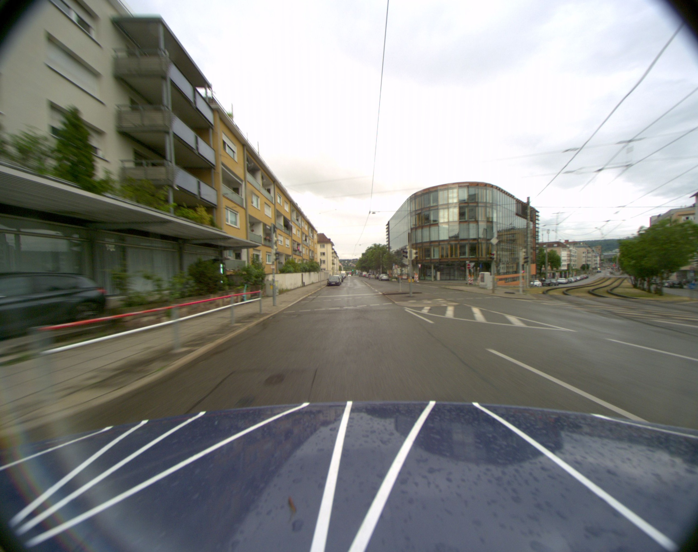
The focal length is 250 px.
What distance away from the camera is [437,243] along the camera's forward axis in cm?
4378

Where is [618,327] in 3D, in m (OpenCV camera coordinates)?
(7.81, 1.41, 7.14)

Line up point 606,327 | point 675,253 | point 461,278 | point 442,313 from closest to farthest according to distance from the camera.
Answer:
1. point 606,327
2. point 442,313
3. point 675,253
4. point 461,278

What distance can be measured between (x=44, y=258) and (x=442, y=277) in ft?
152

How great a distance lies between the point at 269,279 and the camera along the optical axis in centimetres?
1868

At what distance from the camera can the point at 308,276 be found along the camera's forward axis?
36289mm

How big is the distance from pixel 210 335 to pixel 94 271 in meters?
5.36

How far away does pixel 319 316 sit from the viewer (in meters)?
10.2

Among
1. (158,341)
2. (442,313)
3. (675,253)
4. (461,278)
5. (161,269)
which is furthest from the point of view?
(461,278)

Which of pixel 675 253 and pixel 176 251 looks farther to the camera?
pixel 675 253

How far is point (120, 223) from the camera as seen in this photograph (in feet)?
27.0

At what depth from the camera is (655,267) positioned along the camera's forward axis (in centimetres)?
2335

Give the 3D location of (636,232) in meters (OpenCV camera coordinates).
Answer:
(31.43, -5.05, 26.91)

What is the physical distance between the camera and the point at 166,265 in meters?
12.5

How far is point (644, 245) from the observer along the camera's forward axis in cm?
2283

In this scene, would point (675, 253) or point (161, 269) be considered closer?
point (161, 269)

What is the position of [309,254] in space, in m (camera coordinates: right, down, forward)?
(-9.65, -5.61, 57.41)

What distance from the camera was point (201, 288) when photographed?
32.2ft

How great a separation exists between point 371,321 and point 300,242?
4125 centimetres

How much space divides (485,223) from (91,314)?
48.1 meters

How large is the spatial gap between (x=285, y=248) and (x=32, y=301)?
30948 mm

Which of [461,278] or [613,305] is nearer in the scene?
[613,305]

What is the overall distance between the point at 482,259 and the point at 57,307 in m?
47.5
